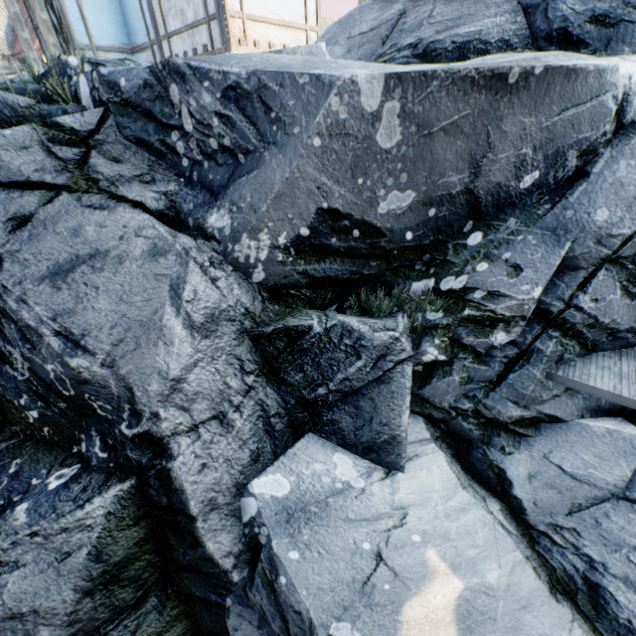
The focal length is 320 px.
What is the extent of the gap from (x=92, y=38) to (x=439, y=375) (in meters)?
12.6

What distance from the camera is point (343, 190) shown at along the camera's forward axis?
308 centimetres

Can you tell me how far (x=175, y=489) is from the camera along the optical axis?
291 centimetres

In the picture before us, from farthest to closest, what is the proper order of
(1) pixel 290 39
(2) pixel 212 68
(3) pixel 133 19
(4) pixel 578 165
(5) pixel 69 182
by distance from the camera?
(3) pixel 133 19, (1) pixel 290 39, (4) pixel 578 165, (5) pixel 69 182, (2) pixel 212 68

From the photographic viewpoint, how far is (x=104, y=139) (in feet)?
10.3

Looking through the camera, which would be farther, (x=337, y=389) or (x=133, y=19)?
(x=133, y=19)

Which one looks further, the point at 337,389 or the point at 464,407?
the point at 464,407

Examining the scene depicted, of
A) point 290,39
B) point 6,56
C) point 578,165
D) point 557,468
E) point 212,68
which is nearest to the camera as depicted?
point 212,68

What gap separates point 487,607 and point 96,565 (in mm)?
3781

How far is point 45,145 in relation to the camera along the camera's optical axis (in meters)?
3.04

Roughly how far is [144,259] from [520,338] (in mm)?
4232

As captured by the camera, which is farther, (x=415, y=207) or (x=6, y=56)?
(x=6, y=56)

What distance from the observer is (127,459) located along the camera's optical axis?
2.99 meters

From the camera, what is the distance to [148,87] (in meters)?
2.95

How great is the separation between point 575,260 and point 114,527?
526 centimetres

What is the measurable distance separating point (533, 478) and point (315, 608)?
10.6 feet

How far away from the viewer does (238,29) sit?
697 centimetres

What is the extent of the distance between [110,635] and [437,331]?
459 cm

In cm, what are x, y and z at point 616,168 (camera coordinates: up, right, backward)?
(153, 306, -326)

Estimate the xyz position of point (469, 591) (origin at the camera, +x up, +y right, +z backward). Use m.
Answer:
(-2.74, 1.51, -3.18)

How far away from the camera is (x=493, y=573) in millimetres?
3377

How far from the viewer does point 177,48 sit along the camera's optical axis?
8.15 meters

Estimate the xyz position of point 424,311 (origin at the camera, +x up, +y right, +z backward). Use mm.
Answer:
(76, 1258, -3744)
